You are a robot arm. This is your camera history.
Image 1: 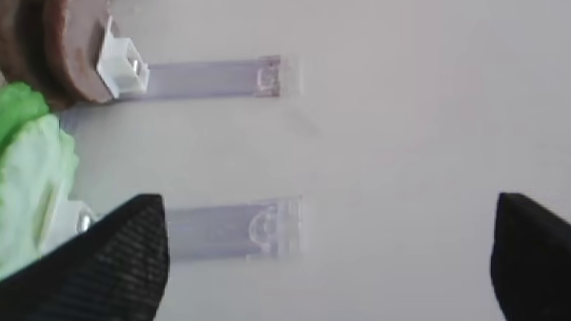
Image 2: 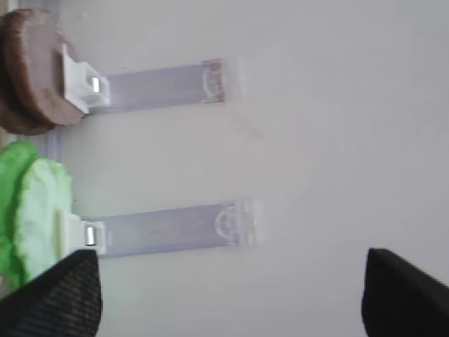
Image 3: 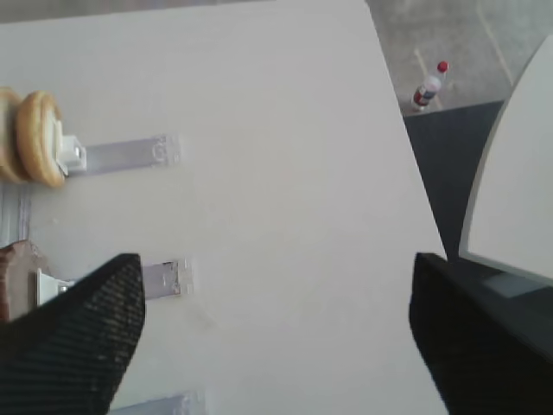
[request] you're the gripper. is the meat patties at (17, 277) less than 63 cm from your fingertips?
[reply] Yes
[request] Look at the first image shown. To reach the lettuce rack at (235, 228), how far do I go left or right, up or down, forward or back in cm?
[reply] 6.0 cm left, 11.8 cm down and 17.7 cm forward in the gripper frame.
